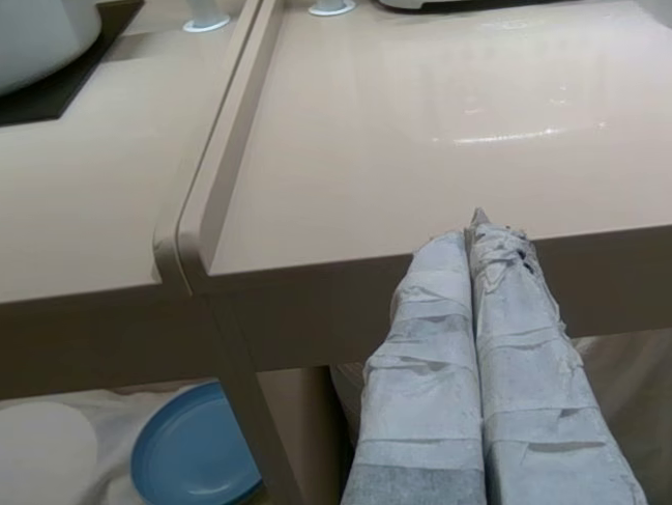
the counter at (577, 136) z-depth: 0.491 m
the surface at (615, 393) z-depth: 0.644 m
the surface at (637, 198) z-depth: 0.417 m
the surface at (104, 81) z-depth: 0.731 m
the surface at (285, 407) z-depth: 0.573 m
